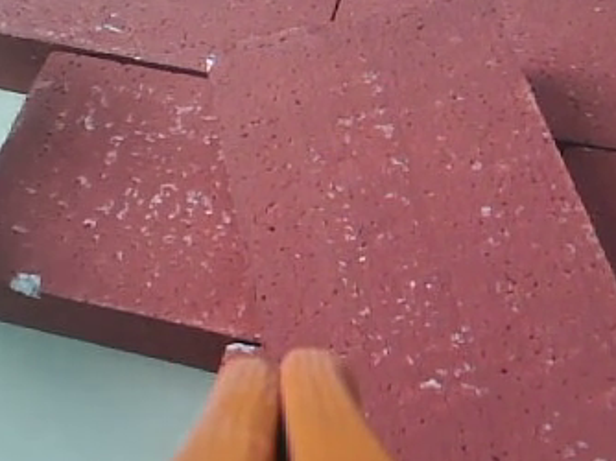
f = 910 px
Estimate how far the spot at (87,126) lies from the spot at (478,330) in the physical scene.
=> About 20.3 centimeters.
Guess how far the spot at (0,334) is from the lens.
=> About 40.6 centimeters.
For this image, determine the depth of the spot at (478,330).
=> About 29.2 centimeters.
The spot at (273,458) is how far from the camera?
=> About 9.4 centimeters.
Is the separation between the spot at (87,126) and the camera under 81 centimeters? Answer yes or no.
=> Yes.
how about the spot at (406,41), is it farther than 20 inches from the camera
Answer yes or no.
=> No.
